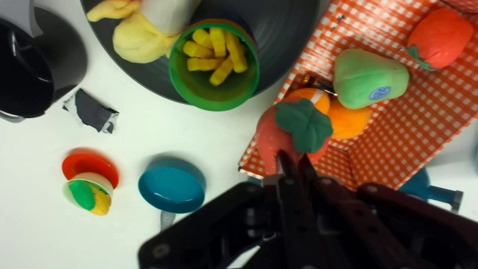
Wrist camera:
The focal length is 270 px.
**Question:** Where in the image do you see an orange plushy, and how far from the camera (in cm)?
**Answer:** 350,121, 33.1 cm

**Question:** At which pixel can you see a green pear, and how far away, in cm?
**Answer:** 370,78, 28.1 cm

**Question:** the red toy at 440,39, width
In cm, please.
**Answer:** 5.0 cm

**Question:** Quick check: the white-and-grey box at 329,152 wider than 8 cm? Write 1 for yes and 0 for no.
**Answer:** No white-and-grey box visible

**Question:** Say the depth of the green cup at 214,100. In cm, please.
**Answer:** 26.6 cm

